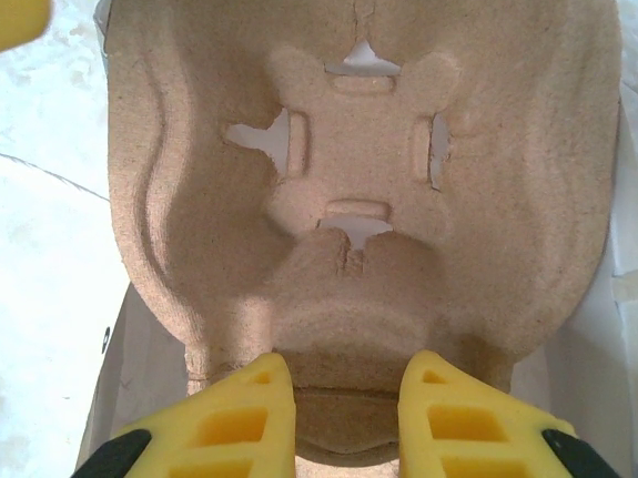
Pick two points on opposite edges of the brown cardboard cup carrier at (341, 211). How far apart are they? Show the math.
Physical span ≈ 10.1 cm
Edge pixels: (111, 211), (609, 211)
Span in the image = 609 − 111 = 498 px
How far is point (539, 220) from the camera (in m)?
0.092
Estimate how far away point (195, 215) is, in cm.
9.9
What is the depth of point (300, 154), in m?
0.124
